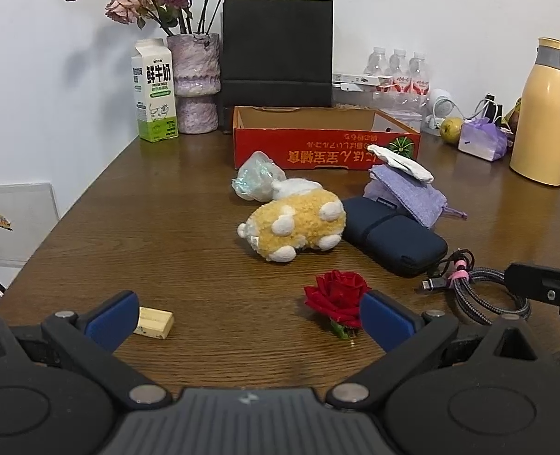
**If you measured straight from the small pale block at column 154, row 321 to the surface at column 535, row 302 with a ruler, what would you get? (in centimetres) Leave out the unit.**
36.8

**If you measured straight from the surface at column 237, row 301 to the surface at column 250, row 350 with a ruler, what would you get? (in centimetres) Leave out the unit.**
5.8

**If you measured straight from the surface at column 478, row 356 to the surface at column 49, row 163 with a ruler, what would you get? (in centimetres) Leave out the unit.**
112.4

**If you measured straight from the surface at column 55, row 306 to the surface at column 380, row 3 with a ruler, what would you get? (in centimetres) Leave out the unit.**
97.6

**please estimate depth for the small pale block at column 154, row 321
(in centimetres) Leave out the unit.**
24.9

**Give the depth of the surface at column 237, row 301 relative to the camera. (in centimetres) Leave out the unit.**
29.6

